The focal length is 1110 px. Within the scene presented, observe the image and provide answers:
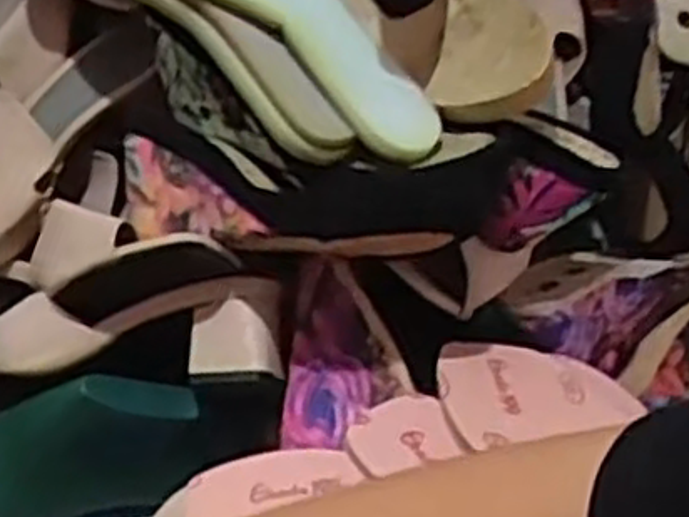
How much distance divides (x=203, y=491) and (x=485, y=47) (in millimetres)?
292

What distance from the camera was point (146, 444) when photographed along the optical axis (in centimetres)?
67.3

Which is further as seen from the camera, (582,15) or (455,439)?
(582,15)

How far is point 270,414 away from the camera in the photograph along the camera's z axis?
0.693 metres

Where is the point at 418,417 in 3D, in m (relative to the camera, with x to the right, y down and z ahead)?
(0.039, 0.085, 0.601)

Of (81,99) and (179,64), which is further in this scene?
(81,99)

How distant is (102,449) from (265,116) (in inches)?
8.90

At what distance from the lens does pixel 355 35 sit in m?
0.640

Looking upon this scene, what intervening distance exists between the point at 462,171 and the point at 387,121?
0.050 metres

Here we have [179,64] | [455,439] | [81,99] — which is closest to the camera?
[455,439]

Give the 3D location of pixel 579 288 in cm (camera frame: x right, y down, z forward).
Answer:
(14.9, 1.9, 73.2)

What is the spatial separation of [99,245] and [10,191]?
97 millimetres

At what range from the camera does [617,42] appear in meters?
0.797

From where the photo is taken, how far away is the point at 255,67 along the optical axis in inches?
24.07

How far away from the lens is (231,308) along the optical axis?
644 mm

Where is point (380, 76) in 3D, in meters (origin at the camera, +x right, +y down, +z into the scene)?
(0.019, -0.102, 0.630)

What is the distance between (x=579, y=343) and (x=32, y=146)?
37.1cm

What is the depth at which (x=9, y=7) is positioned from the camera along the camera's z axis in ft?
2.394

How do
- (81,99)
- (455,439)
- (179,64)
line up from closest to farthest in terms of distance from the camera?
(455,439), (179,64), (81,99)

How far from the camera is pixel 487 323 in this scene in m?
0.718

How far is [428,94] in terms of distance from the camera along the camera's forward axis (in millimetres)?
642

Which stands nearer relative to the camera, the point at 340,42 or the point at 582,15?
the point at 340,42

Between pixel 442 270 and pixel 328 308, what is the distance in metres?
0.068
